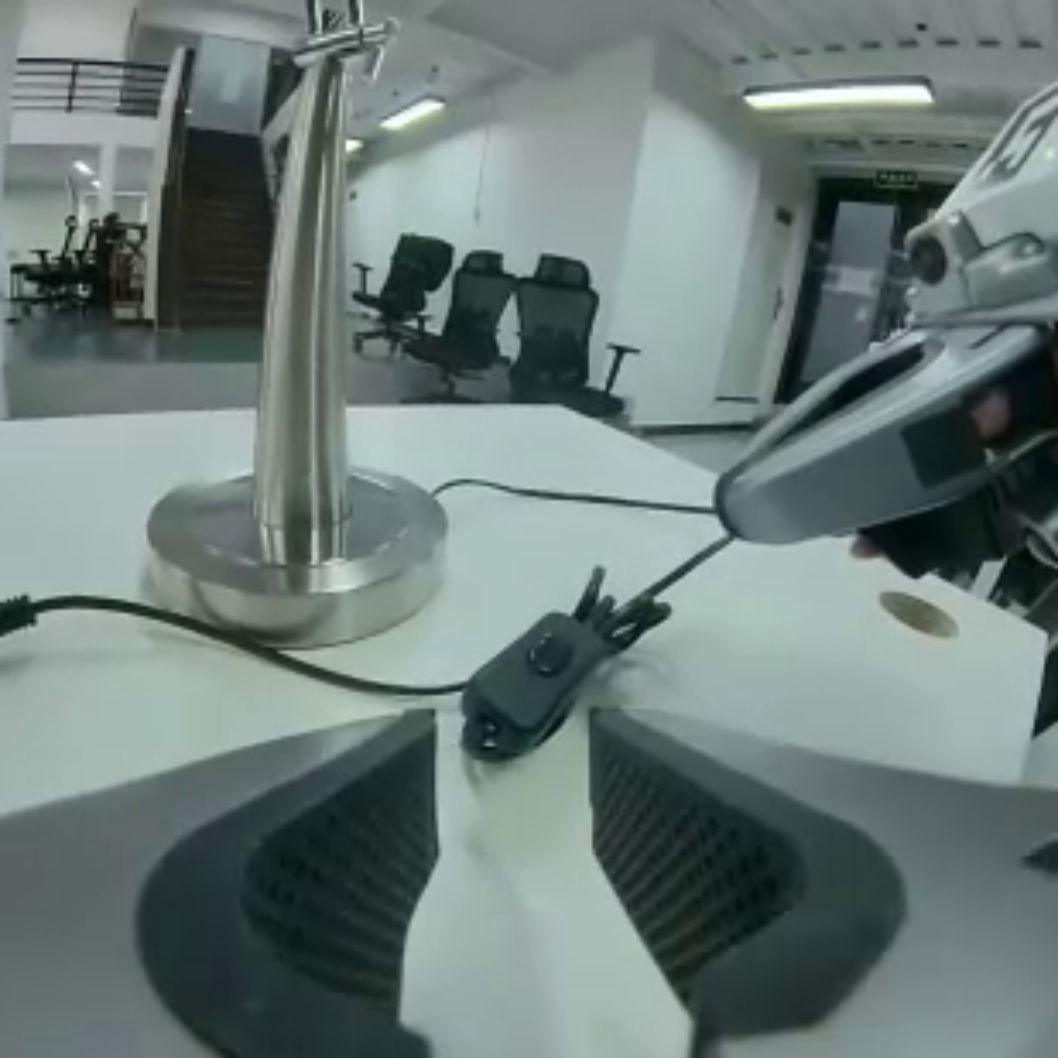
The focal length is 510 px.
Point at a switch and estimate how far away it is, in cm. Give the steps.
Position in the image: (529, 686)
Edge pixels: (494, 655), (560, 721)
Size in the image = sqrt((560 - 494)**2 + (721 - 655)**2) = 93 px
Physical size ~ 2.8 cm
Distance = focal length * physical size / size in the image = 510 * 2.8 / 93 = 15.4 cm
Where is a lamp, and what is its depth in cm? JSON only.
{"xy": [316, 279], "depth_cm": 20.8}
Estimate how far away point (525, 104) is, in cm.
342.8
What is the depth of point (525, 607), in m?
0.25
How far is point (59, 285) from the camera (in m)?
3.41
